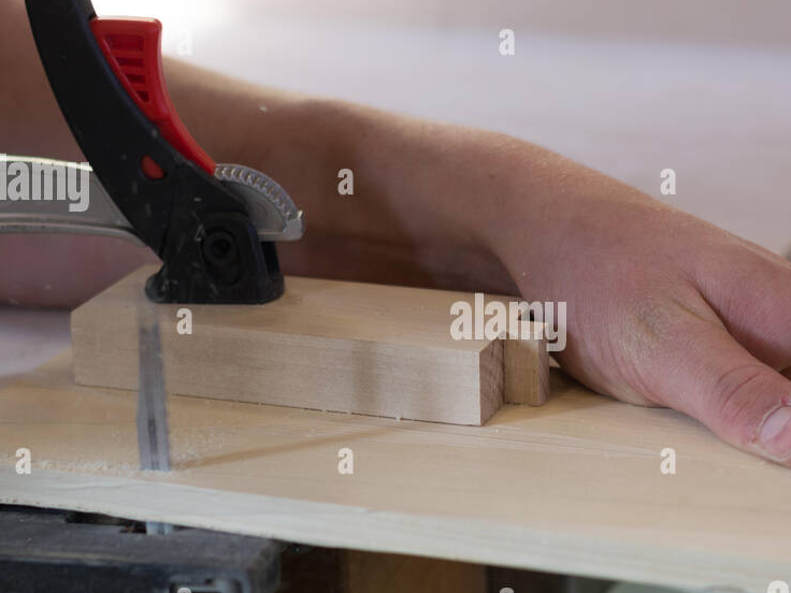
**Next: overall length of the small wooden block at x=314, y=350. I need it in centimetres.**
17.7 centimeters

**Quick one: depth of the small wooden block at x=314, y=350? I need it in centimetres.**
87.4 centimeters

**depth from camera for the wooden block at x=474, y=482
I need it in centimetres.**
81.2 centimeters

